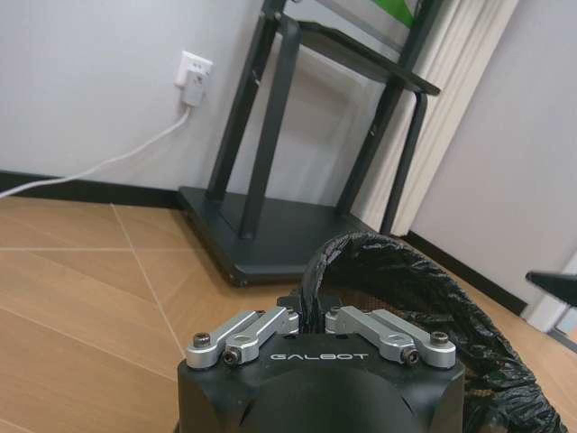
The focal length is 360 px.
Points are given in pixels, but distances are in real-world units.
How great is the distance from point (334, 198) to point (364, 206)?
0.498ft

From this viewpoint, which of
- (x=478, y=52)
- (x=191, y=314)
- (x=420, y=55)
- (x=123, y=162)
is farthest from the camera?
(x=478, y=52)

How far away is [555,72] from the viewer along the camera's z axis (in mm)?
1248

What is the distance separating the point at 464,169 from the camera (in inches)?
58.20

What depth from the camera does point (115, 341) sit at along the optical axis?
1.859 feet

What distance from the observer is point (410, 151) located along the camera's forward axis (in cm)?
112.9

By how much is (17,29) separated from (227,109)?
1.618 ft

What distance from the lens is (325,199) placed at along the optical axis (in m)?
1.468

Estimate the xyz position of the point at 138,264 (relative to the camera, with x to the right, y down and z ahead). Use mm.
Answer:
(-329, 91, 773)

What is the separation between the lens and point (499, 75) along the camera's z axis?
1.382 meters

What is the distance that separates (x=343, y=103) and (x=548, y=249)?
0.895 m

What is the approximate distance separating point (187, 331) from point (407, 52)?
1.063 metres

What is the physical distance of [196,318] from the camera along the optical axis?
685mm

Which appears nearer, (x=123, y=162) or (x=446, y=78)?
(x=123, y=162)

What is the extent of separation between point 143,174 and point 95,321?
19.88 inches

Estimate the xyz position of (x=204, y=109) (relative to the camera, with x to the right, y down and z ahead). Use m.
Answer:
(-0.240, -0.318, 0.996)

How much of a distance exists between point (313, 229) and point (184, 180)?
0.418 meters

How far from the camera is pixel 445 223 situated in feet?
5.031

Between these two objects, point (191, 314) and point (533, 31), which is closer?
point (191, 314)

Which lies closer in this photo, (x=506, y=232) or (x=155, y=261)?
(x=155, y=261)

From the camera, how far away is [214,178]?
1.002 meters

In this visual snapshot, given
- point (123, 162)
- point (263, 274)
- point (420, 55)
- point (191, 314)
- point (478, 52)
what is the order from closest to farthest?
1. point (191, 314)
2. point (263, 274)
3. point (123, 162)
4. point (420, 55)
5. point (478, 52)

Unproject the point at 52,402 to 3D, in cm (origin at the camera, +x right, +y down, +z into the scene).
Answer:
(-30.0, 22.7, 44.7)
